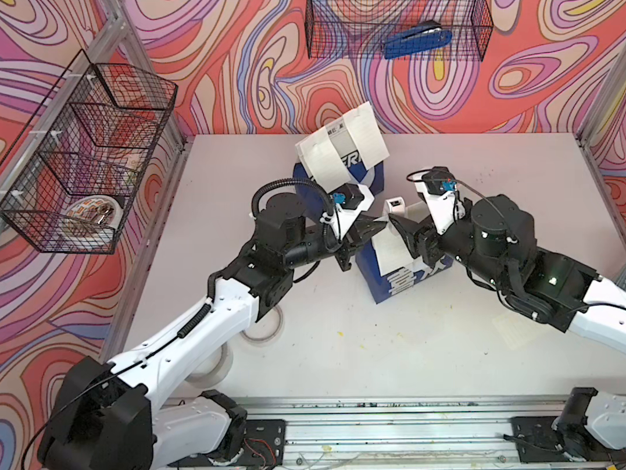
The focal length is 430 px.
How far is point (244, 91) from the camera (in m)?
1.15
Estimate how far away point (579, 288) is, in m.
0.50
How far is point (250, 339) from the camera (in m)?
0.85
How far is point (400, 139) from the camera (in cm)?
124.8
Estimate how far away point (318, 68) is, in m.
1.10
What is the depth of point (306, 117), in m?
1.21
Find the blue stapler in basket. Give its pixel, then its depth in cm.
(419, 42), 92.4 cm
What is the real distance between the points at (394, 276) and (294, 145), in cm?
33.1
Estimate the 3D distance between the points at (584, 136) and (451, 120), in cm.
39.7
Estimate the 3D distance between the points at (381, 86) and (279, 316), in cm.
63.4
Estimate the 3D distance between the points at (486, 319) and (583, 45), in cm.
70.3
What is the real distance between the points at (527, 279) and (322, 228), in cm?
29.9
